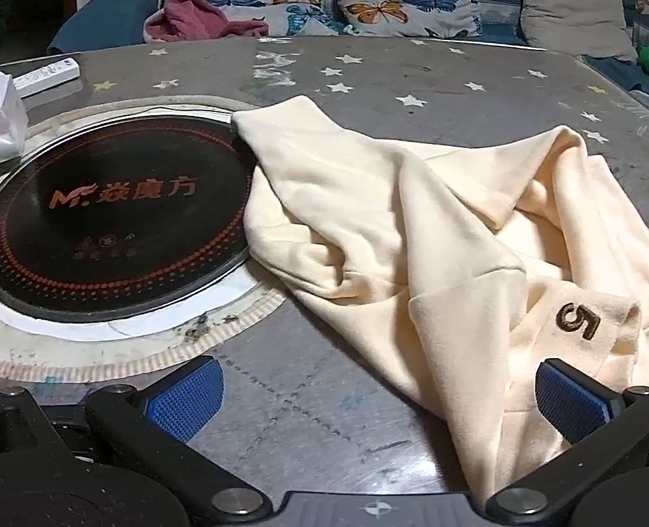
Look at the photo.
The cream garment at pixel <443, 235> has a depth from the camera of 229 mm.
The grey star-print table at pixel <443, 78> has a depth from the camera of 498 mm.
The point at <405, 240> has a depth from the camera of 250 mm.
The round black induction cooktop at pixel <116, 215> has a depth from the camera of 304 mm.
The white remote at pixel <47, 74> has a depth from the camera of 445 mm.
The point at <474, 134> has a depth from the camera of 401 mm.
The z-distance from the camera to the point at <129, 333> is 233 mm.
